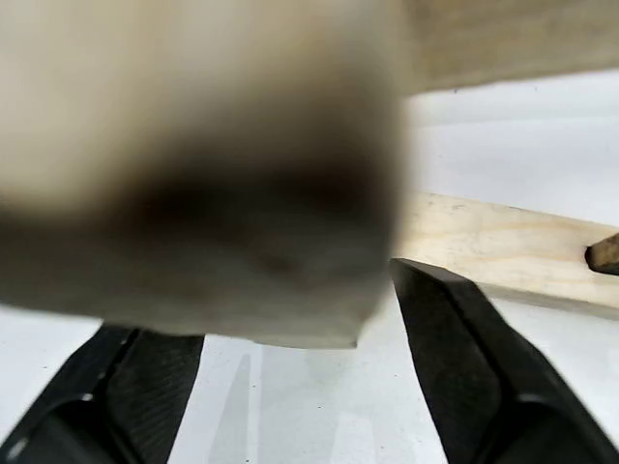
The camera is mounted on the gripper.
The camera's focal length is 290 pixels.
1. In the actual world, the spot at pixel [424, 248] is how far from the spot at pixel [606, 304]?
Estimated: 3.0 inches.
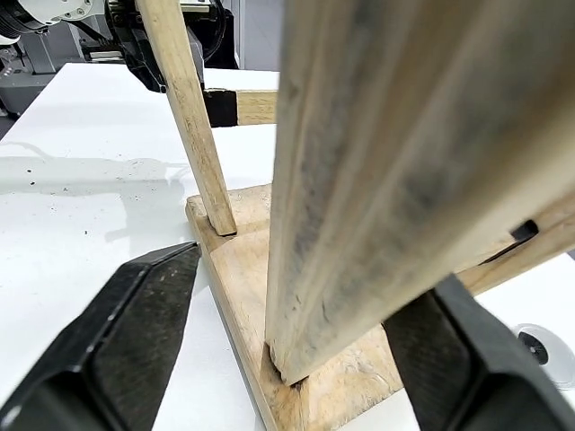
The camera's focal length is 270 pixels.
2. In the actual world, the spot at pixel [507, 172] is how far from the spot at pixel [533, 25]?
Estimated: 0.8 inches.
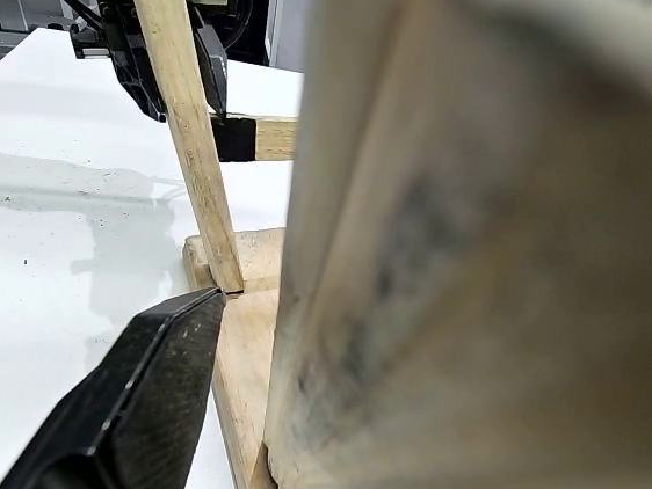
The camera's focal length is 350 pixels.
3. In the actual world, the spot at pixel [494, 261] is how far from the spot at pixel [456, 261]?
Estimated: 0.3 inches.
